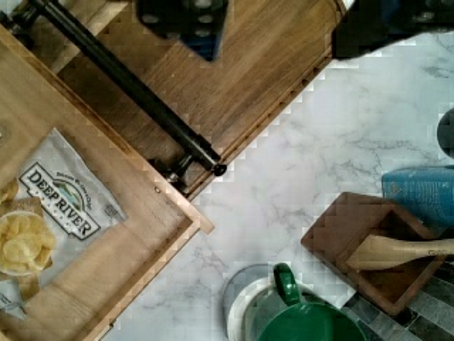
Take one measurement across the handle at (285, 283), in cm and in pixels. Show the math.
Real size ~ 3.8 cm
Edge pixels: (278, 264), (293, 304)
Size in the image = sqrt((293 - 278)**2 + (304 - 264)**2) = 43 px
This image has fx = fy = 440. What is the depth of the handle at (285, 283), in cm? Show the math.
Depth = focal length * real size / size in the image = 440 * 3.8 / 43 = 38.9 cm
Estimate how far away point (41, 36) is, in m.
0.53
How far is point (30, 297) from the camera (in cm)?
49.4
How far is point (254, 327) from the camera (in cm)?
42.4
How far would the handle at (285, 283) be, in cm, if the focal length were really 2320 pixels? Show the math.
Depth = focal length * real size / size in the image = 2320 * 3.8 / 43 = 205.0 cm
